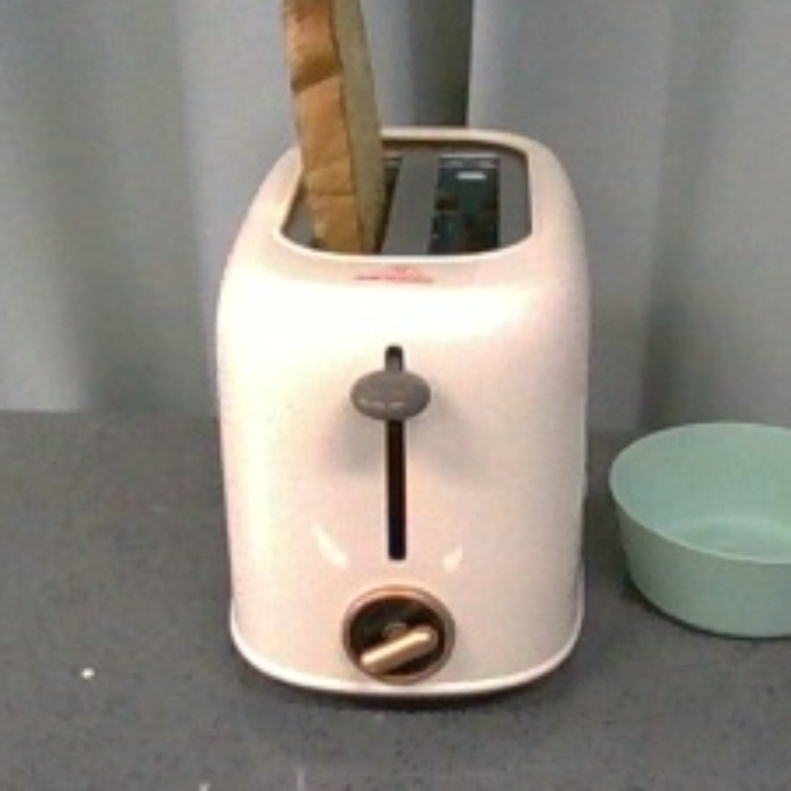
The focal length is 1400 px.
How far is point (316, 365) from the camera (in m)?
0.45
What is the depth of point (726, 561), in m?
0.54
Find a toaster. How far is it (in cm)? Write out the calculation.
Position in the image: (397, 383)
Opposite edges: (222, 414), (586, 414)
Apparent span = 586 - 222 = 364 px
Physical span ≈ 12.3 cm
Distance = focal length * physical span / apparent span = 1400 * 12.3 / 364 = 47.3 cm
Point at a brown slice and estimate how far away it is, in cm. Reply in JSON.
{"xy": [327, 57], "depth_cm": 47.6}
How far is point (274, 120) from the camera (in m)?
0.64
